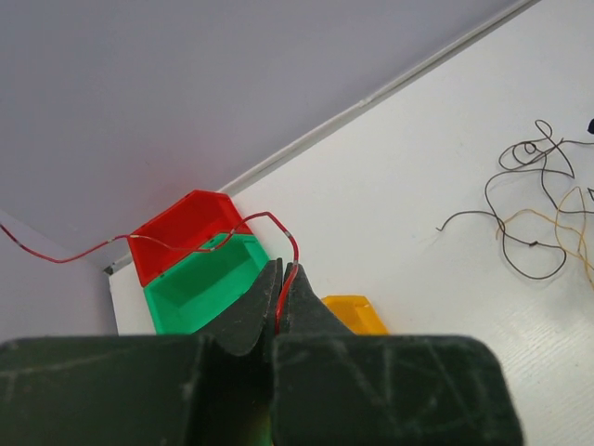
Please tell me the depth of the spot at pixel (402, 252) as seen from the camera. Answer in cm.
I'd say 51.8 cm.
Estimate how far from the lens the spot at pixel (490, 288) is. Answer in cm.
Roughly 45.2 cm from the viewpoint.
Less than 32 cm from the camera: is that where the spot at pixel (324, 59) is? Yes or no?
No
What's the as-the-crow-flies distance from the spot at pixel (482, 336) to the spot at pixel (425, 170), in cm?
roughly 27.3 cm
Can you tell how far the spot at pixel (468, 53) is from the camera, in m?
The depth is 0.708 m.
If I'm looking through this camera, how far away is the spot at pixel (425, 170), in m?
I'd say 0.585 m.
